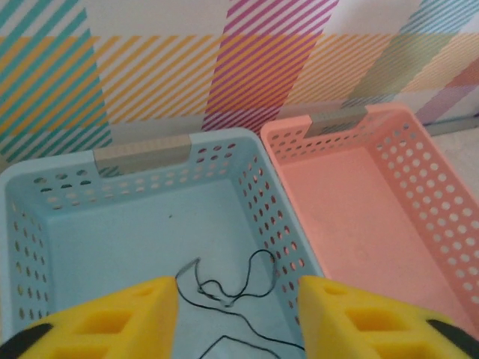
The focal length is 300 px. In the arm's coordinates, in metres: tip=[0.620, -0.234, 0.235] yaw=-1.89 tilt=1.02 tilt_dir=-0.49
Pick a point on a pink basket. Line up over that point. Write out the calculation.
Pink basket: at (388, 215)
Spot straight below the gripper: (178, 332)
Offset right in the image: about 0.253 m
Offset up in the image: about 0.134 m
Image right, in the arm's axes = (cos(yaw), sin(yaw)) = (cos(-1.89), sin(-1.89)) = (-0.314, -0.949)
Image up, in the arm's axes = (-sin(yaw), cos(yaw)) = (0.949, -0.314)
Move = offset right * image right + offset up * image up = 0.253 * (-0.314, -0.949) + 0.134 * (0.949, -0.314) = (0.048, -0.282) m
Goal = tip + move = (0.620, -0.234) + (0.048, -0.282) = (0.668, -0.516) m
Length of the move = sqrt(0.048^2 + (-0.282)^2) = 0.286 m
Lined up before the move (within 0.02 m)? 0.286 >= 0.02, so no
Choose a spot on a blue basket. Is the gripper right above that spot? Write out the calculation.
Blue basket: at (88, 232)
Spot straight below the gripper: (178, 332)
Offset right in the image: about -0.092 m
Offset up in the image: about 0.084 m
Image right, in the arm's axes = (cos(yaw), sin(yaw)) = (cos(-1.89), sin(-1.89)) = (-0.314, -0.949)
Image up, in the arm's axes = (-sin(yaw), cos(yaw)) = (0.949, -0.314)
Move = offset right * image right + offset up * image up = -0.092 * (-0.314, -0.949) + 0.084 * (0.949, -0.314) = (0.109, 0.061) m
Goal = tip + move = (0.620, -0.234) + (0.109, 0.061) = (0.729, -0.173) m
Length of the move = sqrt(0.109^2 + 0.061^2) = 0.125 m
Lined up (within 0.02 m)? 0.125 >= 0.02, so no
